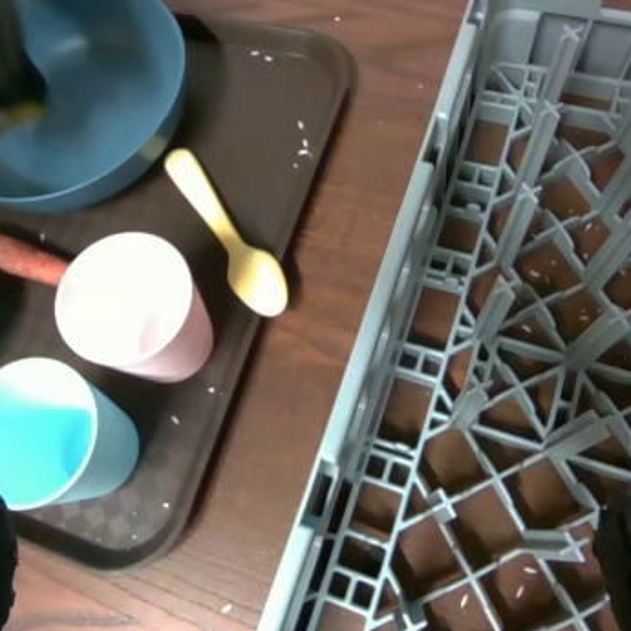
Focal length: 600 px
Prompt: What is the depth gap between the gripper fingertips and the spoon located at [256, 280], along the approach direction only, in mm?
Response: approximately 288 mm

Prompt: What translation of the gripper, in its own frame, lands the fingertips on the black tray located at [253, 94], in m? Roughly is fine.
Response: left: 0.03 m, then up: 0.04 m, then forward: 0.42 m

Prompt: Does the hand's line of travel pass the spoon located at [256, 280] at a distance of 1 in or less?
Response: no

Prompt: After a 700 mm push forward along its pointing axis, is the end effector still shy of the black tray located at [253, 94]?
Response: no

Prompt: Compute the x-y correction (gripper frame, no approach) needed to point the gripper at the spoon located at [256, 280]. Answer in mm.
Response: left: 26 mm, then down: 61 mm

